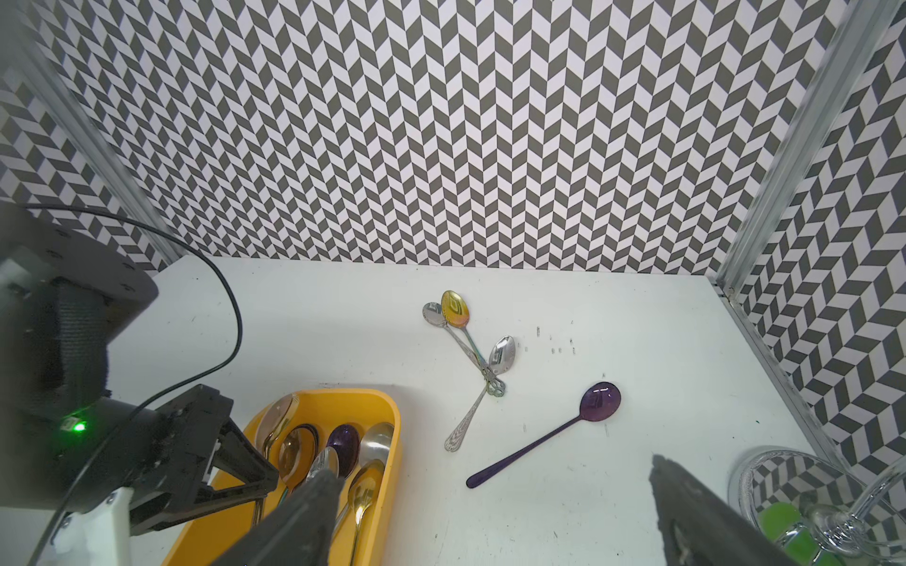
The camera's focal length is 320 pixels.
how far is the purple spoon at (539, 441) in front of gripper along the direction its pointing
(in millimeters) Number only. 201
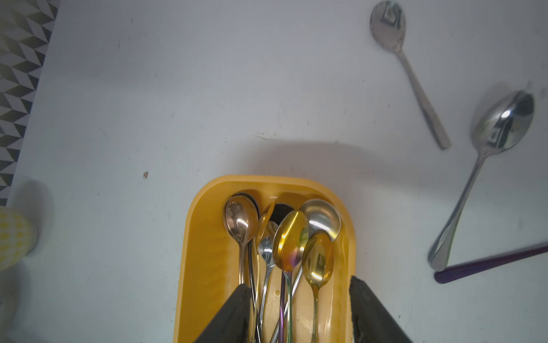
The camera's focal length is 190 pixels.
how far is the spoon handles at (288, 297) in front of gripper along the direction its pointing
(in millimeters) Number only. 75
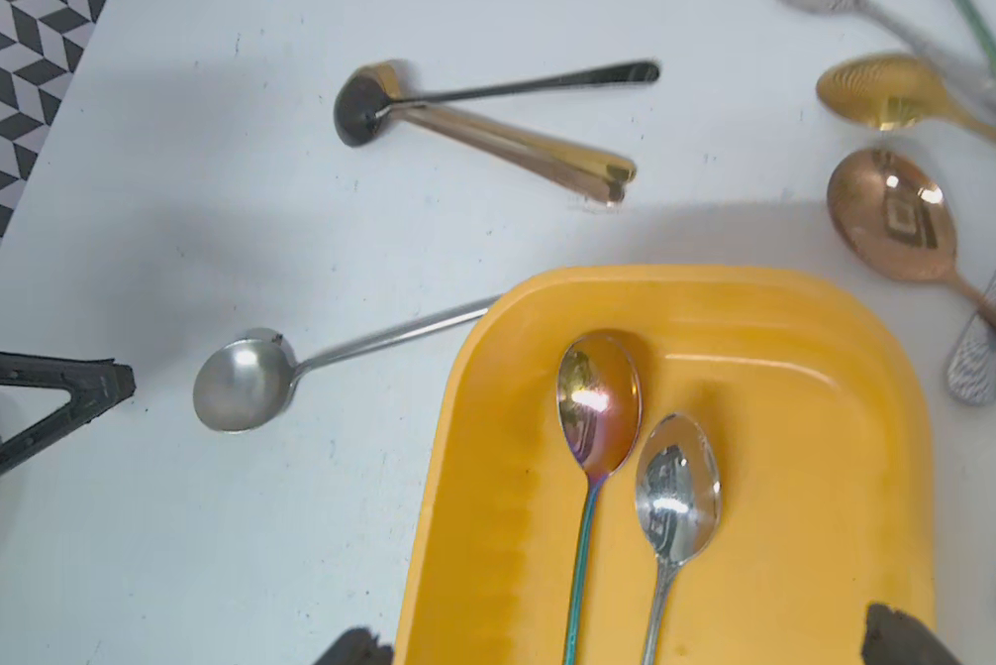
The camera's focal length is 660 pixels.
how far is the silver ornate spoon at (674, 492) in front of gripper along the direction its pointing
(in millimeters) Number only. 120
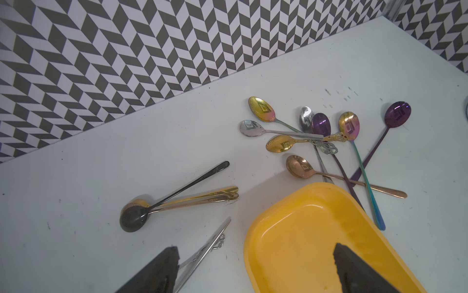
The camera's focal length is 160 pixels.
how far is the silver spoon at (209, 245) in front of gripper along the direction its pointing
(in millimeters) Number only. 115
